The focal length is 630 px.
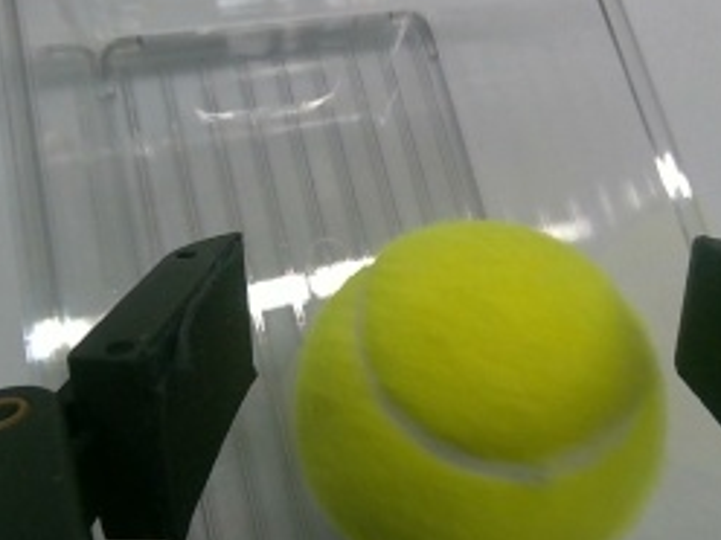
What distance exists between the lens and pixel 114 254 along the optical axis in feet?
0.539

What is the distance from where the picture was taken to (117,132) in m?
0.172

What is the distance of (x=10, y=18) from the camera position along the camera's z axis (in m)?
0.175

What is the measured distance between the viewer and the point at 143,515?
0.249ft

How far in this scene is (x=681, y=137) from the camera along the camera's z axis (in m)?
0.193

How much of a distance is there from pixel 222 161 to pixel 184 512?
0.369ft

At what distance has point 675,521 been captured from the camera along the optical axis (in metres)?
0.165

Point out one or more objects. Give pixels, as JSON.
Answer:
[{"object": "clear tray", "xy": [222, 105]}, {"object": "tennis ball", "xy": [481, 405]}]

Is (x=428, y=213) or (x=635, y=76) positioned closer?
(x=428, y=213)

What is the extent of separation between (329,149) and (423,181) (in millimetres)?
28

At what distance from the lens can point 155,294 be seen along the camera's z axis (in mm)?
83

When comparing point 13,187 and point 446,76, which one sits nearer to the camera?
point 13,187

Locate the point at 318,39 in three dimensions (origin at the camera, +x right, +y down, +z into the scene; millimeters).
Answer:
(-12, -68, 185)

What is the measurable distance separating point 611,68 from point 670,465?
122 millimetres

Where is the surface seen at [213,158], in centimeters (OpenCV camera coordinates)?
(-3.9, -3.0, 17.3)

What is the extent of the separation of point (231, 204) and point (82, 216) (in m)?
0.037

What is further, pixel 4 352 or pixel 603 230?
pixel 603 230

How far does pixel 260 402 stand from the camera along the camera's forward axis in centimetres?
15.8
